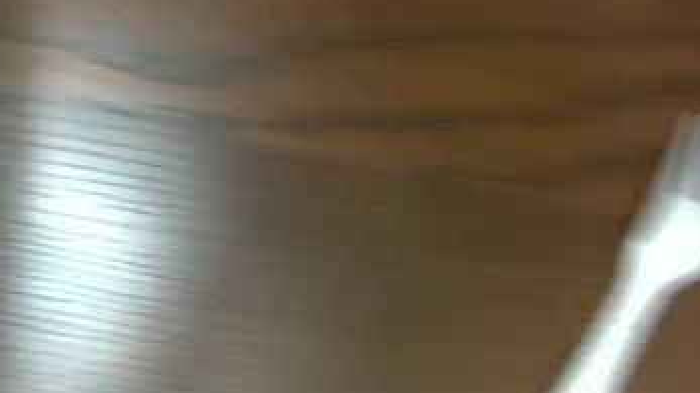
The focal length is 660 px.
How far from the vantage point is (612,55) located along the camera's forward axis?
8.02 inches

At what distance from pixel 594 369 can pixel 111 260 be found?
0.18 metres

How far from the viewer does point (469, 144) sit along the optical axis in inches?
8.36

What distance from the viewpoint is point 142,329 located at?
0.23m

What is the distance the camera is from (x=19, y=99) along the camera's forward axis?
0.19 meters

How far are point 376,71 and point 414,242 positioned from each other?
0.06 meters

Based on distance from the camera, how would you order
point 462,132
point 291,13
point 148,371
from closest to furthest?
1. point 291,13
2. point 462,132
3. point 148,371

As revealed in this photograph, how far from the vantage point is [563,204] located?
8.83 inches

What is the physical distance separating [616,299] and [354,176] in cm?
10.5

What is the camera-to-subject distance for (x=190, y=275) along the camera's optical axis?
0.742 feet

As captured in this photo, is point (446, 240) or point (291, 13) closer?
point (291, 13)

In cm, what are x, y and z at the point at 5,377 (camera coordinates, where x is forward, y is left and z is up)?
(24.1, 13.8, -7.3)

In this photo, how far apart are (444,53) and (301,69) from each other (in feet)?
0.14

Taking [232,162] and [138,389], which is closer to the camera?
[232,162]

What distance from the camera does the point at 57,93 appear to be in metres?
0.19

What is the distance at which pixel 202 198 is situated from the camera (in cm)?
21.3

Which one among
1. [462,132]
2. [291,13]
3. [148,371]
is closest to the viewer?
[291,13]

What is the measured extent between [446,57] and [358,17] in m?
0.03

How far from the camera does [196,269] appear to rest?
22.5 centimetres

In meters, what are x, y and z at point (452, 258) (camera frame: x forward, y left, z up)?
(0.231, -0.034, -0.022)

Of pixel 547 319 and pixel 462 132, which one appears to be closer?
pixel 462 132

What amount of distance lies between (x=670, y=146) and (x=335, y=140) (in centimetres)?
10.2

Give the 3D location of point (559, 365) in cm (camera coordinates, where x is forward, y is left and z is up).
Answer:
(25.6, -7.8, -6.4)
